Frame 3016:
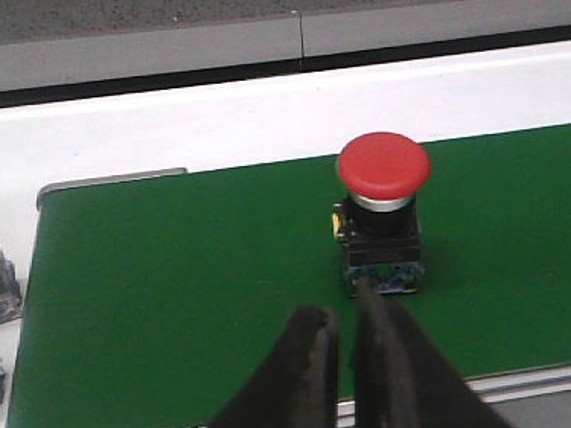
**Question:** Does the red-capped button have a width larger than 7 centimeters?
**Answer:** Nope

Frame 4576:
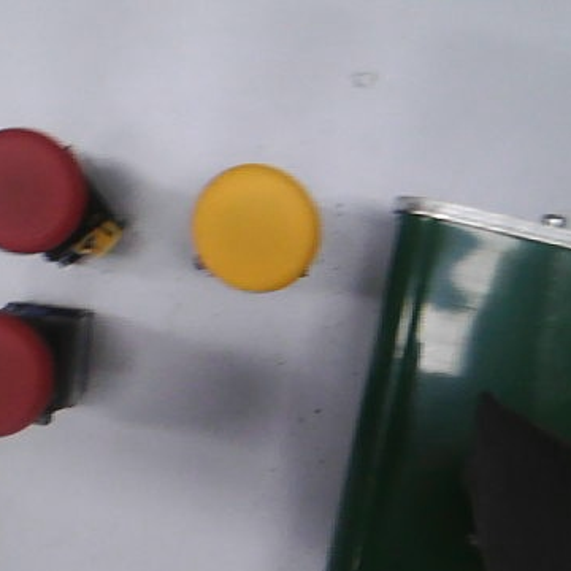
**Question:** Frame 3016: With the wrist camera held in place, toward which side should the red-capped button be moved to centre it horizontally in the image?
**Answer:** Left

